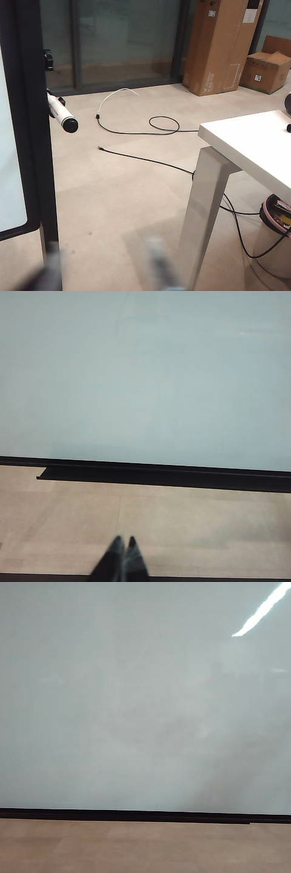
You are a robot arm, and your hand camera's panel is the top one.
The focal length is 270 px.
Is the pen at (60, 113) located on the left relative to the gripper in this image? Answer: Yes.
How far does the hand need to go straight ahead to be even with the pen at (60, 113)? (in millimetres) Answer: Approx. 188 millimetres.
